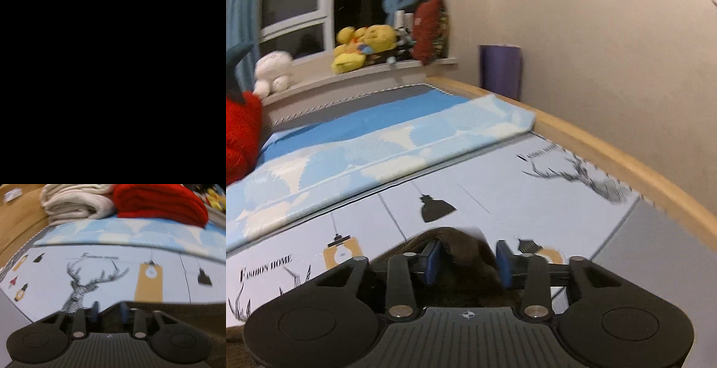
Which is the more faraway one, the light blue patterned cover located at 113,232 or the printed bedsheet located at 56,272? the light blue patterned cover
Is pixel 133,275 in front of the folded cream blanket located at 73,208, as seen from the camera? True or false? true
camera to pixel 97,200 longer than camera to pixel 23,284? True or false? true
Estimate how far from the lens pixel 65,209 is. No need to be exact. around 22 inches
